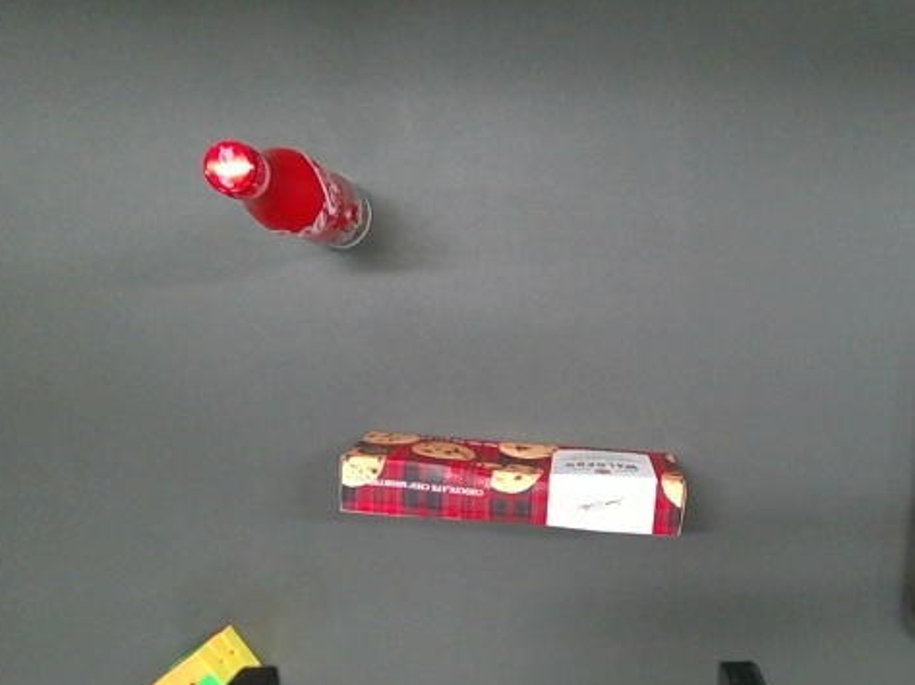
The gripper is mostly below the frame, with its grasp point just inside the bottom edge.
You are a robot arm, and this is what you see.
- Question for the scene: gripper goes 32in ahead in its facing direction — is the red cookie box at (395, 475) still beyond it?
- no
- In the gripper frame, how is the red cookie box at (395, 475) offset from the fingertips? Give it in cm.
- left: 8.9cm, then down: 3.7cm, then forward: 33.9cm
